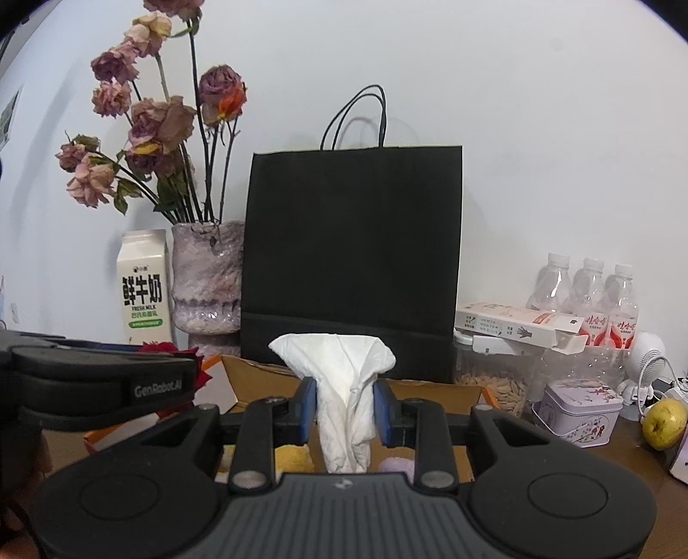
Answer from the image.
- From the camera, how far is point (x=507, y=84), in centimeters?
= 34.6
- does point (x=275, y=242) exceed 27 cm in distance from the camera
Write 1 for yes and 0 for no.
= 1
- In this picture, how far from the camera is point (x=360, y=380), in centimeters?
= 14.5
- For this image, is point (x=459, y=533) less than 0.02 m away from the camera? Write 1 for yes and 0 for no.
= 0
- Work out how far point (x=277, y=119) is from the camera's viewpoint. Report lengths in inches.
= 17.3
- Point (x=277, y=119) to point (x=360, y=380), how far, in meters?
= 0.465
